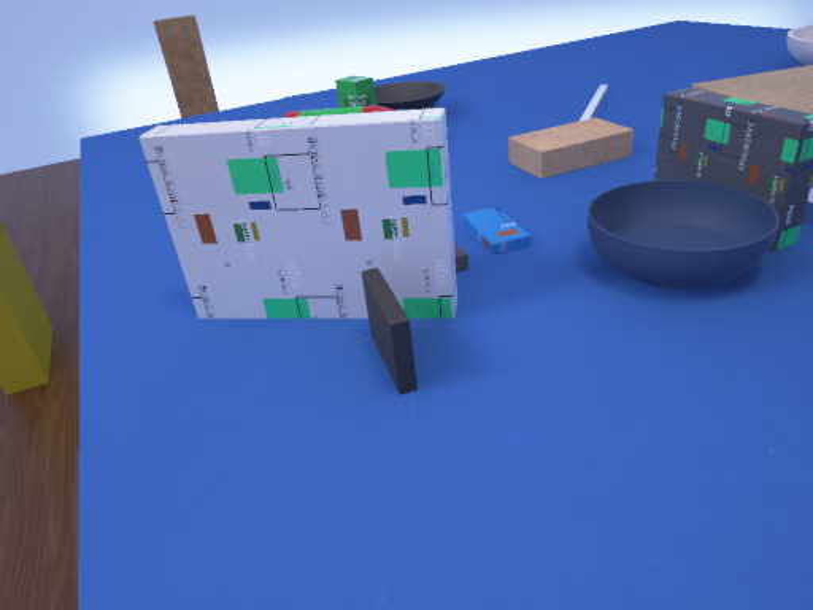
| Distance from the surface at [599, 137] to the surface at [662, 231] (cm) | 14.6 |
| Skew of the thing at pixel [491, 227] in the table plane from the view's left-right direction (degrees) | 74 |
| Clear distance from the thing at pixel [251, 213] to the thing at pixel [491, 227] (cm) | 5.7 |
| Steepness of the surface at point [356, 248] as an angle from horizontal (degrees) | 90 |
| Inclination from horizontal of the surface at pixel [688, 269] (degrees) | 76 |
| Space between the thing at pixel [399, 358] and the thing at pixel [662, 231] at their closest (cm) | 12.1 |
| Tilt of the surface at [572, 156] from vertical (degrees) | 0 |
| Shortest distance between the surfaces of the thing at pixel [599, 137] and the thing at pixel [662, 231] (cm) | 11.0 |
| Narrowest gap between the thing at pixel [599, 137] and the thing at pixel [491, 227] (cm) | 7.8 |
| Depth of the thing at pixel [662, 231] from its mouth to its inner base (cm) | 2.4 |
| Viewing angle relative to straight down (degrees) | 59 |
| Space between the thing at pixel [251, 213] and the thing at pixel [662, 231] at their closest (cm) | 7.8 |
